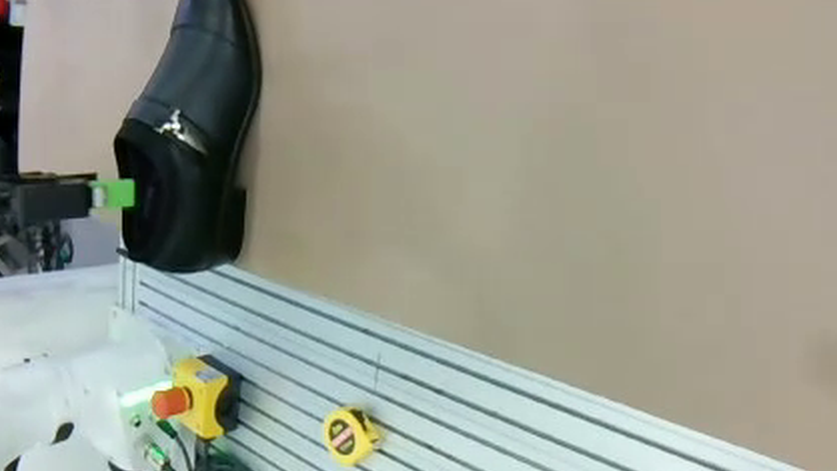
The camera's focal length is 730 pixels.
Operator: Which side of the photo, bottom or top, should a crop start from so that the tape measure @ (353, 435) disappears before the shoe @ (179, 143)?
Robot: Bottom.
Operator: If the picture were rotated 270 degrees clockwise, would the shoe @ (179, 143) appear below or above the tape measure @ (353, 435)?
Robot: Below.
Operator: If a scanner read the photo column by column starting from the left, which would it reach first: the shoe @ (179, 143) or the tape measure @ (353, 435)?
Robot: The shoe.
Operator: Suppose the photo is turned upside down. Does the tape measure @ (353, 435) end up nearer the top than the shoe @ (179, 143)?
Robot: Yes.
